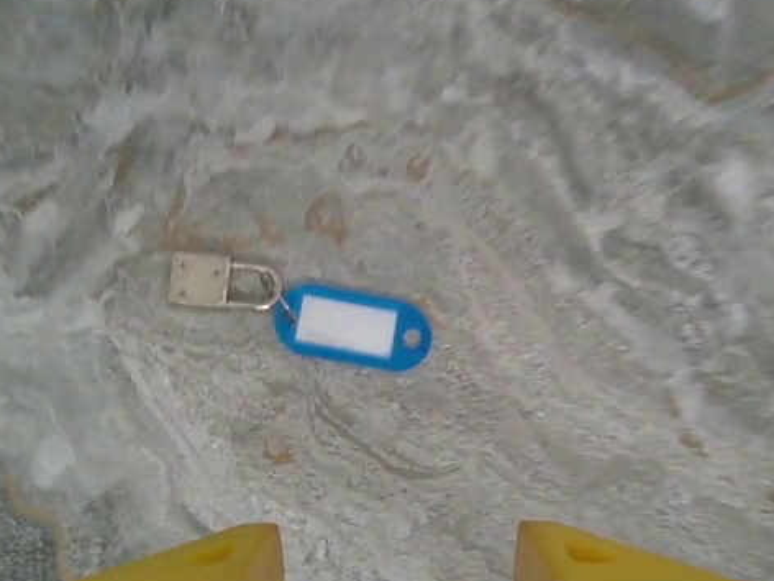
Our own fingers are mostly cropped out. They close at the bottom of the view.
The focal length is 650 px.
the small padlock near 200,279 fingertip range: 13 centimetres
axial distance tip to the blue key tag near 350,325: 11 centimetres
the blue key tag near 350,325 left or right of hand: left
